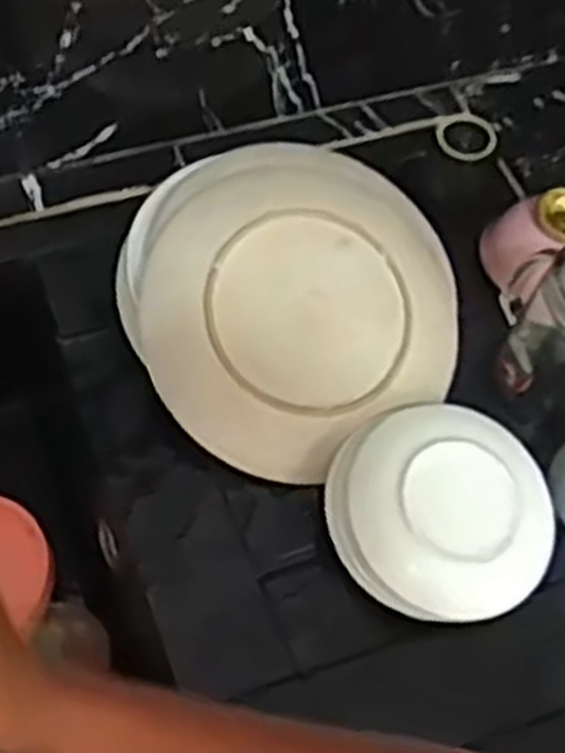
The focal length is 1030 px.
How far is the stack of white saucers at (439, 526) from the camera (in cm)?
66.1
